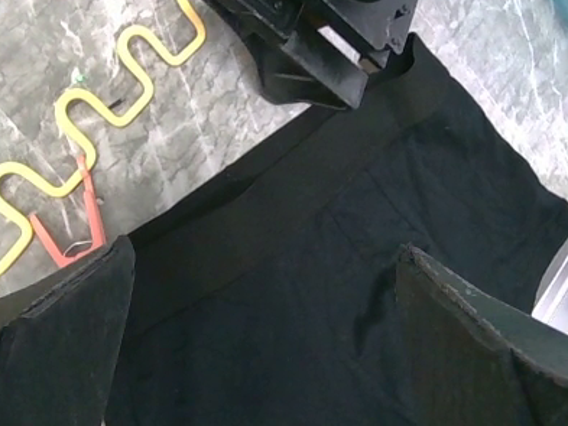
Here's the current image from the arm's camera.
From this vantage point, how far off is the red clip at <94, 218>? A rough figure will do.
=> The red clip at <94, 218> sits about 284 mm away.
Say the depth of the spot at <330, 158>. A rough figure will do.
=> It's about 349 mm away.
Depth estimate for the spot at <174, 217>, please. A rough figure will do.
=> Depth: 302 mm.
Find the real distance, not the image one, between the spot at <444, 153> and the red clip at <94, 218>. A rough figure will do.
=> 238 mm or so.
